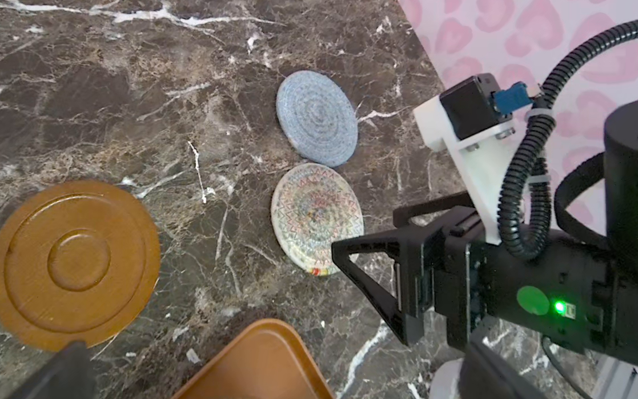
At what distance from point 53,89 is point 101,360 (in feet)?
0.649

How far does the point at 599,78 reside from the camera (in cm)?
52.7

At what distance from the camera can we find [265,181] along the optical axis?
37.2 cm

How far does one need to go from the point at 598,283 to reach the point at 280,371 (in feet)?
0.746

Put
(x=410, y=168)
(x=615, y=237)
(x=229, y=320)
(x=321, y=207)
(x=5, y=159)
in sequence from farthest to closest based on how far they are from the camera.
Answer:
(x=410, y=168), (x=321, y=207), (x=229, y=320), (x=5, y=159), (x=615, y=237)

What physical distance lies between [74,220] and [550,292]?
30.2cm

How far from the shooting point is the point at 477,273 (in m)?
0.241

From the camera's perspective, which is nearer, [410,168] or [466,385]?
[466,385]

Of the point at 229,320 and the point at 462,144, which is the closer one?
the point at 462,144

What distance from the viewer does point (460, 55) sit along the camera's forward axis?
632mm

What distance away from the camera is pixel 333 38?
0.480 meters

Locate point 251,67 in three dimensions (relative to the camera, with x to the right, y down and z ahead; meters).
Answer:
(-0.075, -0.135, 0.396)

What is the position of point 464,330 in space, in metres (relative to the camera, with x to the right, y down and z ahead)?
(0.080, 0.067, 0.241)

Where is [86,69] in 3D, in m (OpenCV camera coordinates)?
(-0.201, -0.104, 0.299)

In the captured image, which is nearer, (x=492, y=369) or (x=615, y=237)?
(x=492, y=369)

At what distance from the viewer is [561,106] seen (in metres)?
0.570

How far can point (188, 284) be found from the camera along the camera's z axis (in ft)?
1.018

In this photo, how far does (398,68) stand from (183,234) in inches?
14.63

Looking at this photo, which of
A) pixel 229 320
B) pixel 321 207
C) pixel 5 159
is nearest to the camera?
pixel 5 159

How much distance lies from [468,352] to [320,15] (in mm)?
456

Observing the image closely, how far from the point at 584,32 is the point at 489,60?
0.392 ft

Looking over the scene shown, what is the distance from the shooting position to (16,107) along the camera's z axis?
264 mm

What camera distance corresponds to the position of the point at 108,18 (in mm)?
319
